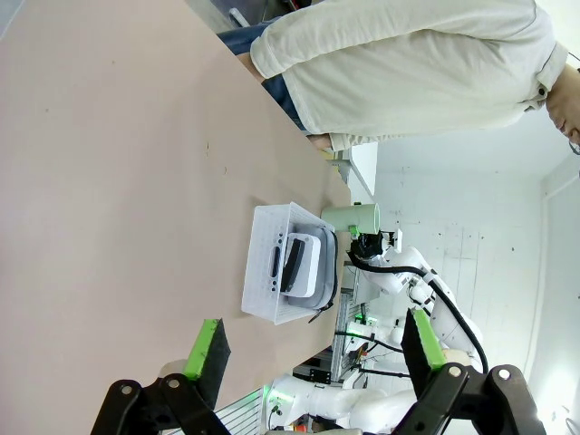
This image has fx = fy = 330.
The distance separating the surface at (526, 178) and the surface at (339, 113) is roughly 3.55 metres.
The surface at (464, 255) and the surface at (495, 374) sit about 3.67 metres from each other.
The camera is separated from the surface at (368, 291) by 2.36 metres.
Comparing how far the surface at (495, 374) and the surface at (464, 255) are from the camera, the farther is the surface at (464, 255).
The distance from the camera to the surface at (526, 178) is 3.13 metres.
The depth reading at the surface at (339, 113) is 0.71 metres.
